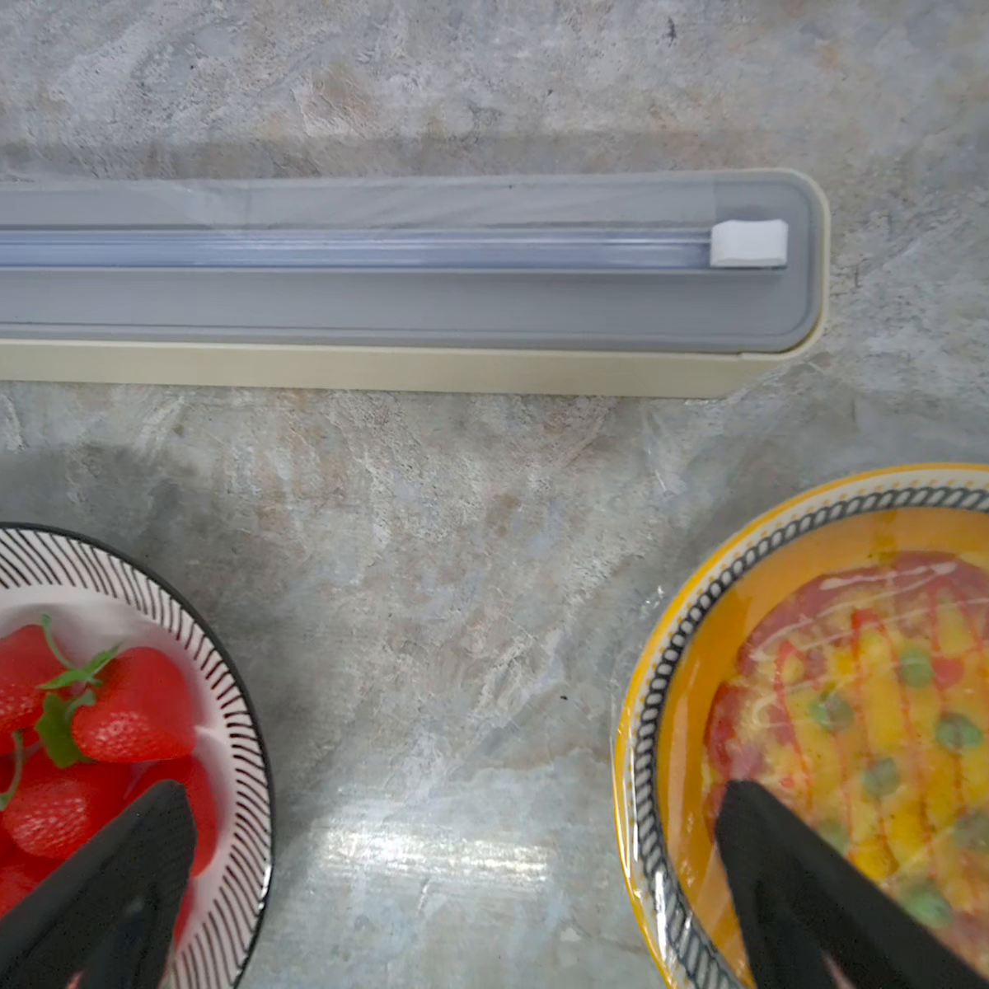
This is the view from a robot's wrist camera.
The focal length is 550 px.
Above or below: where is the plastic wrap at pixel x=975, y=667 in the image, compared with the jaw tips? above
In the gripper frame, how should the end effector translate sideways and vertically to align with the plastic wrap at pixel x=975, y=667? 0.176 meters to the right, 0.049 meters down
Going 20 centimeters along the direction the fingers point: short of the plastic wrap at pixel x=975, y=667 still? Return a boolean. false
